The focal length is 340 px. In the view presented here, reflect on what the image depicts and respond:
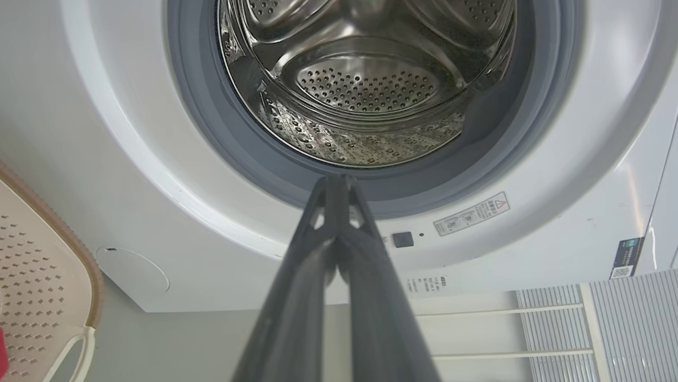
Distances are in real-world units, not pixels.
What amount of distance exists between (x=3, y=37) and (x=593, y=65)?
0.507 metres

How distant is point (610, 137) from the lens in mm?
286

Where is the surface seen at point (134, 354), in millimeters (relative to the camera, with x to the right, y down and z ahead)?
(-342, 274, 576)

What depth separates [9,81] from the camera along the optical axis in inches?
12.15

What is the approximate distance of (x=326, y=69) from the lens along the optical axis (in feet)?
2.225

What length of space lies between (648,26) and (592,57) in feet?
0.131

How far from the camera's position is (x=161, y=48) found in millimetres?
293

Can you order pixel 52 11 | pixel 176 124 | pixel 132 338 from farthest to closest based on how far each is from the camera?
pixel 132 338
pixel 176 124
pixel 52 11

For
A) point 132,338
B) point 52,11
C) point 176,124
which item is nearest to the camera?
point 52,11

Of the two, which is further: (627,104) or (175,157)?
(175,157)

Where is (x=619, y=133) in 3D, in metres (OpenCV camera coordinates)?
(0.243, -0.049, 0.279)

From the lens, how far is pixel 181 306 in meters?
0.542

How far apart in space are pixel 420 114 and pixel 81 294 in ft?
2.106

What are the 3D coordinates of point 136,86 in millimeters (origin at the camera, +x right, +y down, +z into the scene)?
(-198, -102, 319)

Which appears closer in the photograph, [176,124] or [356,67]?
[176,124]

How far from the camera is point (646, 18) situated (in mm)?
228

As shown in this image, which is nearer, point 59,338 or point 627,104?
point 627,104

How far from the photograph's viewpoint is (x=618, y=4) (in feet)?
0.741

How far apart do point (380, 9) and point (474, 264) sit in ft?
1.525

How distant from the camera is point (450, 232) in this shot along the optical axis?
0.392 m

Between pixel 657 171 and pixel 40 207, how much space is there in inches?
23.45

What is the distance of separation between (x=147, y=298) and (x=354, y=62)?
0.556 m

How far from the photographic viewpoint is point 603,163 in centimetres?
29.6
